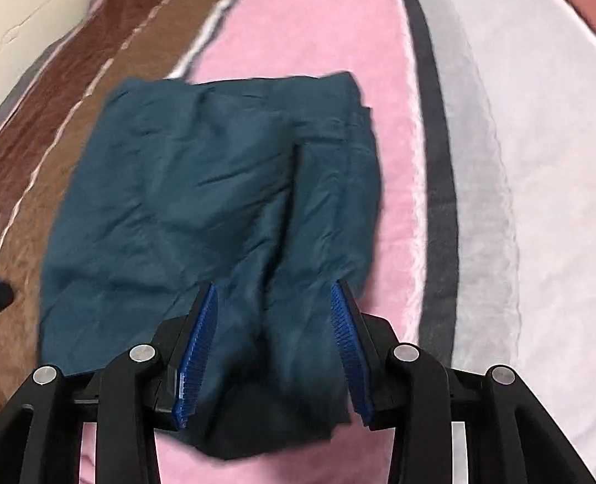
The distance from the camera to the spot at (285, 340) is seven inches.
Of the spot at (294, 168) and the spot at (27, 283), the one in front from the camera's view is the spot at (294, 168).
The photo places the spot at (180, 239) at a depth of eight inches.
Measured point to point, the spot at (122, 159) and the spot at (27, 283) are fourteen inches apart.
